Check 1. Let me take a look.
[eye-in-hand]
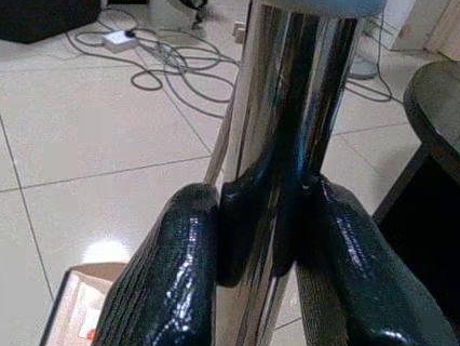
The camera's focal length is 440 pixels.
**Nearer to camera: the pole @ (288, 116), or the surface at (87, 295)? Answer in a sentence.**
The nearer to the camera, of the pole @ (288, 116) and the surface at (87, 295), is the pole @ (288, 116).

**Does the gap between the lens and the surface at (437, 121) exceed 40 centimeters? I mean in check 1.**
Yes

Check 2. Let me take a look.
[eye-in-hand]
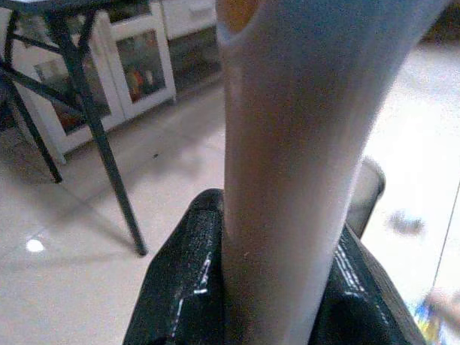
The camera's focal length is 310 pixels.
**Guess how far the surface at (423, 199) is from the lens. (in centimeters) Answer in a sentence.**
In camera coordinates, the surface at (423, 199) has a depth of 98.0 centimeters.

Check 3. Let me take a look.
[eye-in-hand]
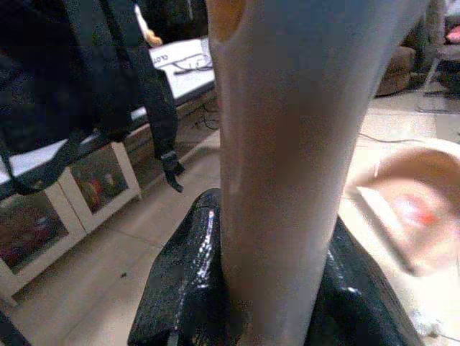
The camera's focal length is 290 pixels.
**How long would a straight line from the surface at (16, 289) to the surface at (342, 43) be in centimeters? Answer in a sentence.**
From the surface at (16, 289) to the surface at (342, 43) it is 133.9 centimeters.

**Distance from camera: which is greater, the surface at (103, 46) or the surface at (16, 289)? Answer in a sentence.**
Of the two, the surface at (103, 46) and the surface at (16, 289), the farther is the surface at (16, 289).

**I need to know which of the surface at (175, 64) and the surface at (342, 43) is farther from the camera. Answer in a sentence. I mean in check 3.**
Measured from the camera, the farther of the surface at (175, 64) and the surface at (342, 43) is the surface at (175, 64).

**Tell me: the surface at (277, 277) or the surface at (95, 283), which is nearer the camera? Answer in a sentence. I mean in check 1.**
In the depth comparison of the surface at (277, 277) and the surface at (95, 283), the closer one is the surface at (277, 277).

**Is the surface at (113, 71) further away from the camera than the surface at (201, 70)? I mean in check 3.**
No

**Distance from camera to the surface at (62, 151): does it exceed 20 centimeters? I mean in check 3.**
Yes

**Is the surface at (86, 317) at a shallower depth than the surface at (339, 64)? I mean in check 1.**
No

